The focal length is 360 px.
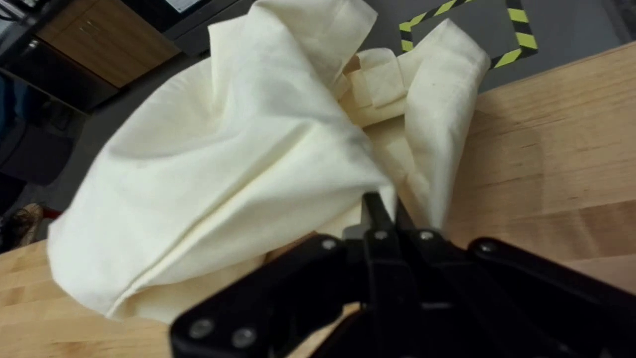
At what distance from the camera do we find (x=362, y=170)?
0.159m

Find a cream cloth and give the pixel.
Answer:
[238, 149]

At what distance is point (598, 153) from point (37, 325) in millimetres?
639

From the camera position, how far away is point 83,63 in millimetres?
2722

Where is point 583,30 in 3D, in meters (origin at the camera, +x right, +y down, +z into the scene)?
(0.890, -0.504, 1.228)

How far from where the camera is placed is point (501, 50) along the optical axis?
4.491 feet

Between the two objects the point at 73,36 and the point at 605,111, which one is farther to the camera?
the point at 73,36

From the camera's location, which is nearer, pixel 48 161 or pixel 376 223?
pixel 376 223

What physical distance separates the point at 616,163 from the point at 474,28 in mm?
1481

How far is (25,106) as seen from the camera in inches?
122.77

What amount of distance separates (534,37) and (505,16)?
6.68 inches

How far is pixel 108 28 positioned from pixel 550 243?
288.6cm

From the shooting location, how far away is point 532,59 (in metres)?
1.286

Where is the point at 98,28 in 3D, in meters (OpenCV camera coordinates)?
(-1.473, -1.009, 2.434)

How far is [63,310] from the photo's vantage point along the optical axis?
18.31 inches

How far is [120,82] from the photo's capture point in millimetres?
2878

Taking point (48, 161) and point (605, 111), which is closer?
point (605, 111)

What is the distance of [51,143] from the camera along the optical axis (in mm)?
2914
